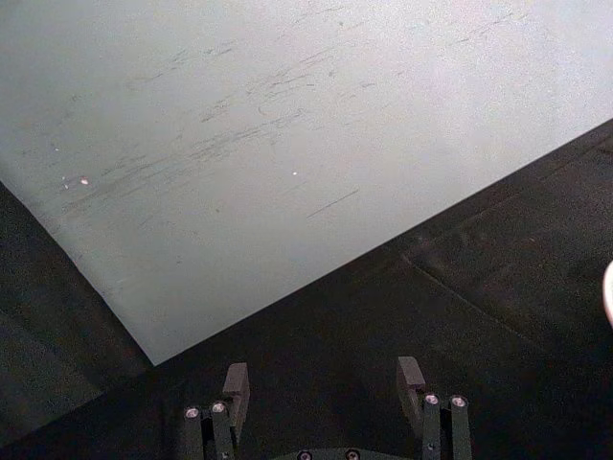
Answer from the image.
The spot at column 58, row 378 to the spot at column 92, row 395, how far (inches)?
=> approximately 2.5 inches
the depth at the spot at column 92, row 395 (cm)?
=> approximately 61.4 centimetres
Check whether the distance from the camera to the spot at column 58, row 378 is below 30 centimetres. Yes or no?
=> no
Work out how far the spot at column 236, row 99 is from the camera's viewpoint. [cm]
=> approximately 64.6 centimetres
